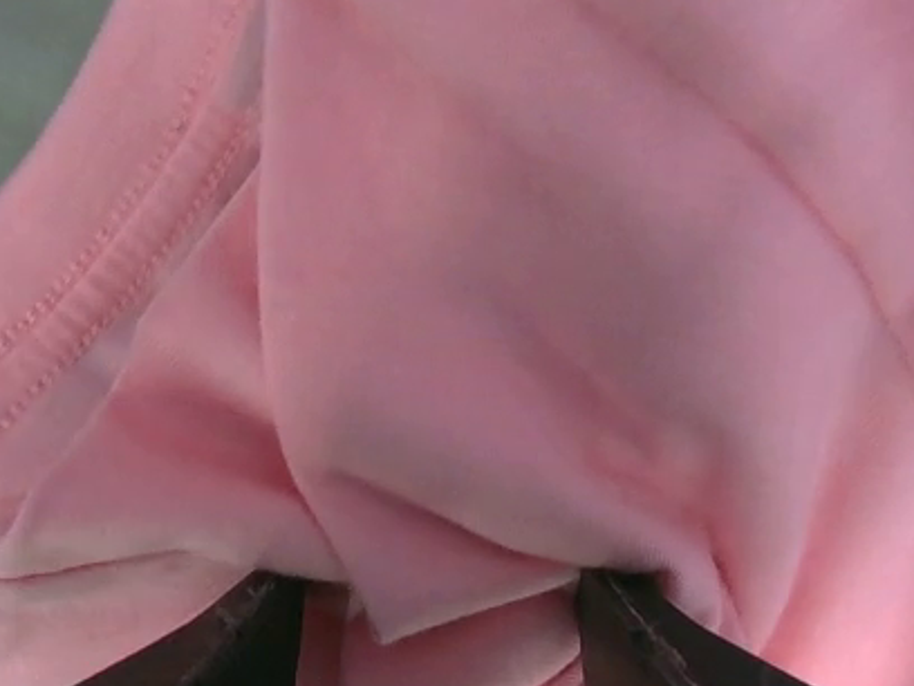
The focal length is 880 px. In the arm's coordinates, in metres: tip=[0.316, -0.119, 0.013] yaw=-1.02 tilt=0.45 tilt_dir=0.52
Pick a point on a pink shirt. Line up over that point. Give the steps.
Pink shirt: at (437, 272)
Where the gripper would land: (448, 576)
Gap right in the image ≈ -0.002 m
Gap up in the image ≈ 0.053 m
Image right, in the arm's axes = (cos(yaw), sin(yaw)) = (cos(-1.02), sin(-1.02)) = (0.523, -0.852)
Image up, in the arm's axes = (-sin(yaw), cos(yaw)) = (0.852, 0.523)
Move = gap right × image right + gap up × image up = -0.002 × (0.523, -0.852) + 0.053 × (0.852, 0.523) = (0.044, 0.029) m
Goal = tip + move = (0.316, -0.119) + (0.044, 0.029) = (0.360, -0.090) m
Distance to move = √(0.044² + 0.029²) = 0.053 m
Already lined up (within 0.02 m)? 0.053 ≥ 0.02, so no
